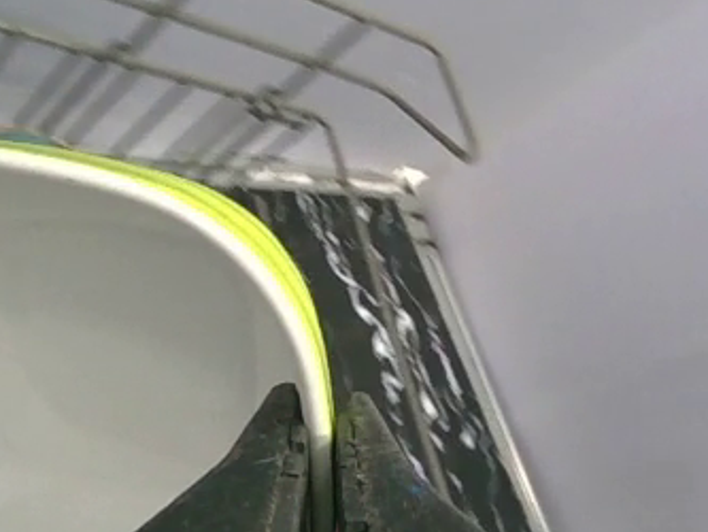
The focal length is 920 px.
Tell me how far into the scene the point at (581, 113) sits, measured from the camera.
817 mm

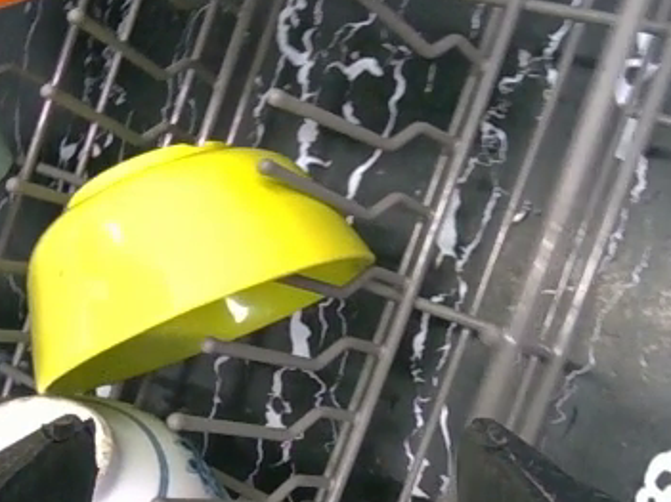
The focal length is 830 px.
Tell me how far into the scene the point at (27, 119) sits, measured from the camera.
421 mm

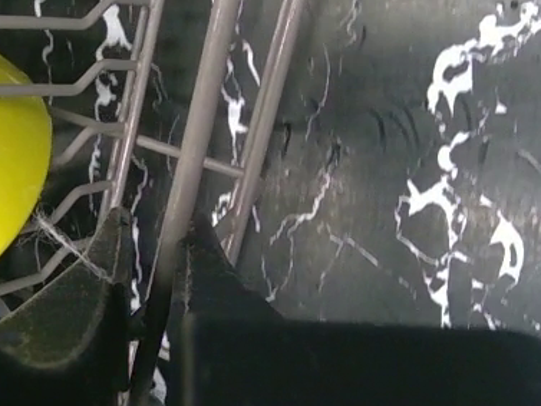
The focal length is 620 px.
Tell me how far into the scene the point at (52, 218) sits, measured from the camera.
285 mm

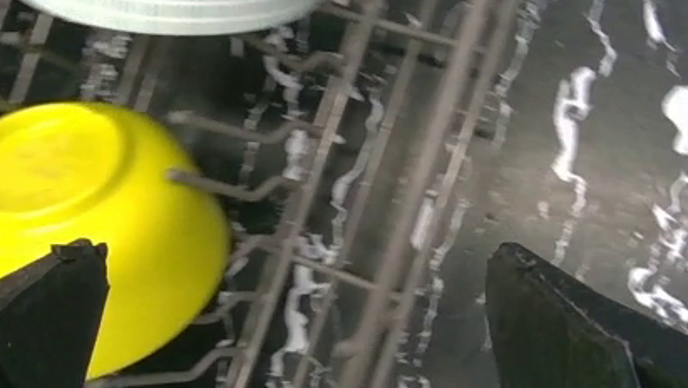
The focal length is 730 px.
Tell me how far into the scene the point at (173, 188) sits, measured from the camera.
247 mm

